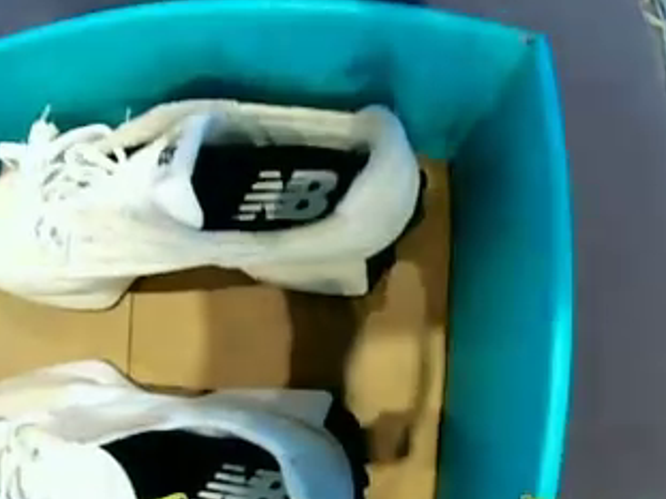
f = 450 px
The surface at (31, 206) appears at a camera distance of 21.0 cm.
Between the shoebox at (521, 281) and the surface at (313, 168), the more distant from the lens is the surface at (313, 168).
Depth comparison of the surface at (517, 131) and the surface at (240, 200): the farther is the surface at (240, 200).
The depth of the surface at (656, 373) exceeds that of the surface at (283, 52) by 8.3 cm.
